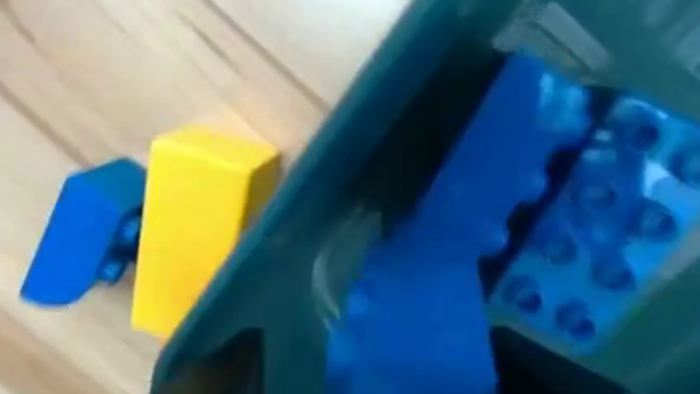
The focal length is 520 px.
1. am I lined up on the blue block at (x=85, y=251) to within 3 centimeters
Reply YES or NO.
NO
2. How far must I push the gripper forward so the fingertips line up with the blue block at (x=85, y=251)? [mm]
50
